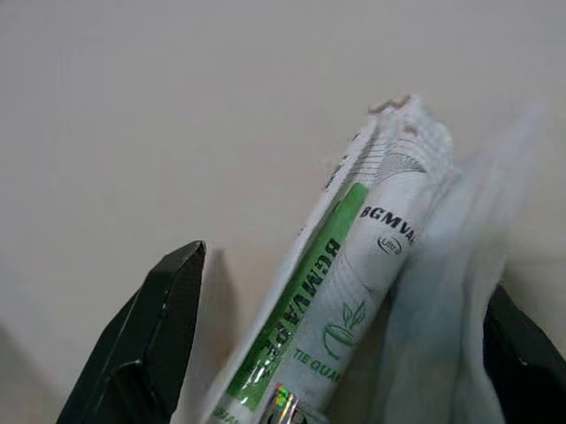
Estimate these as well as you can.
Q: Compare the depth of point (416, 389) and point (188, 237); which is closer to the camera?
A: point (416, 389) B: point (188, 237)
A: A
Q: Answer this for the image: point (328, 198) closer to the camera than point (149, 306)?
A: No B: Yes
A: A
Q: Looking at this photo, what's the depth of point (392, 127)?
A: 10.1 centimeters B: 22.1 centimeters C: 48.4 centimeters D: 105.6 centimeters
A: A
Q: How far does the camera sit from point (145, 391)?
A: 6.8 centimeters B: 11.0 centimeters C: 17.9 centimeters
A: A
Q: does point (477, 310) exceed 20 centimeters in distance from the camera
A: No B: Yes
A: A
